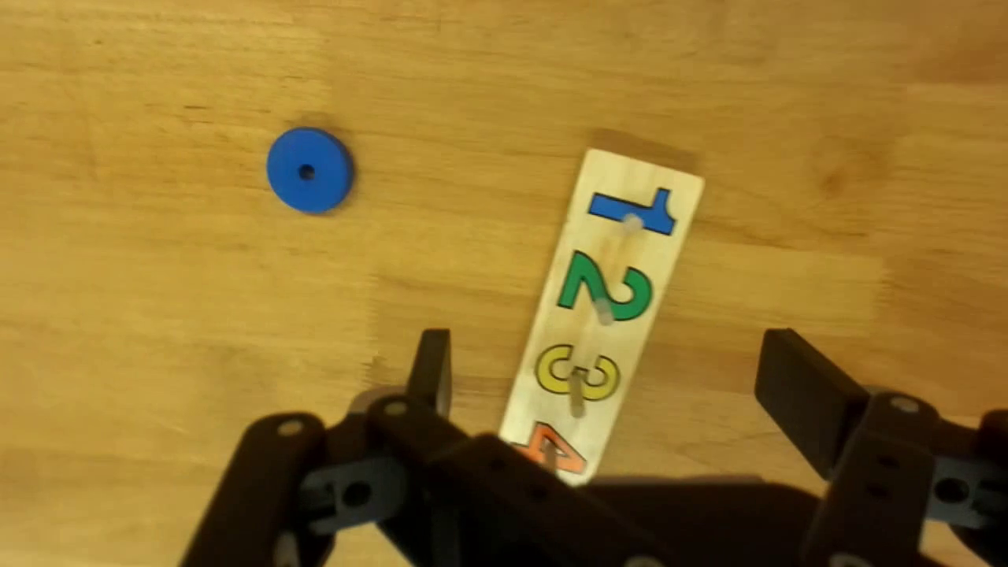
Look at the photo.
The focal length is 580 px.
Would the blue lid at pixel 309,166 make it through a 0.8 in-wide passage?
No.
